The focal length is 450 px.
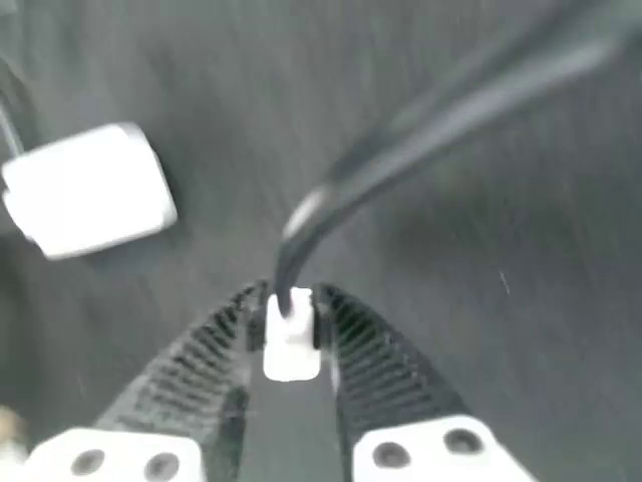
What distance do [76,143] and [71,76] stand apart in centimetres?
2.5

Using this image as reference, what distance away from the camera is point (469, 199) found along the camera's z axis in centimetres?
16.7

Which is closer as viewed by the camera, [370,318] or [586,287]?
[370,318]

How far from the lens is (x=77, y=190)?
17.0 centimetres

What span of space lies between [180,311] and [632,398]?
184 millimetres

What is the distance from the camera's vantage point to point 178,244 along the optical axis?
18.3 centimetres

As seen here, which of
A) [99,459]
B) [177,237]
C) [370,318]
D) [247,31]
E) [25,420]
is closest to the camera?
[99,459]

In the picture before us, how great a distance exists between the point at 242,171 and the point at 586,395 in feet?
0.528

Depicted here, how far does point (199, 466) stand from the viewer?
0.238 ft

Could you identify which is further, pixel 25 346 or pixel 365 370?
pixel 25 346

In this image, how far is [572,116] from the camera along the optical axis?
157 mm

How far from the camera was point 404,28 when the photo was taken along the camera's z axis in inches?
6.13

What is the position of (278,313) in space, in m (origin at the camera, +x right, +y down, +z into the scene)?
(-0.009, 0.020, 0.117)

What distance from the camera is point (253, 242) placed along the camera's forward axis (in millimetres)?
180

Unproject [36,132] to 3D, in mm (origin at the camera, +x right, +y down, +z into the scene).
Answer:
(-108, -40, 177)

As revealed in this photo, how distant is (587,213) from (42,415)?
0.245m

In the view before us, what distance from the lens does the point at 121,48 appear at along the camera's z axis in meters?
0.166

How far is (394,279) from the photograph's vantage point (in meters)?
0.177

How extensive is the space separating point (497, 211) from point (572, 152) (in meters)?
0.032

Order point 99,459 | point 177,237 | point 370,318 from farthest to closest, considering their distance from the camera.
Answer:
point 177,237 → point 370,318 → point 99,459

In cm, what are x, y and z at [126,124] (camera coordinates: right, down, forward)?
(-7.1, -4.2, 17.3)

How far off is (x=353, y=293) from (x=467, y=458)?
108 mm

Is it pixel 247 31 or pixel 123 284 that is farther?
pixel 123 284
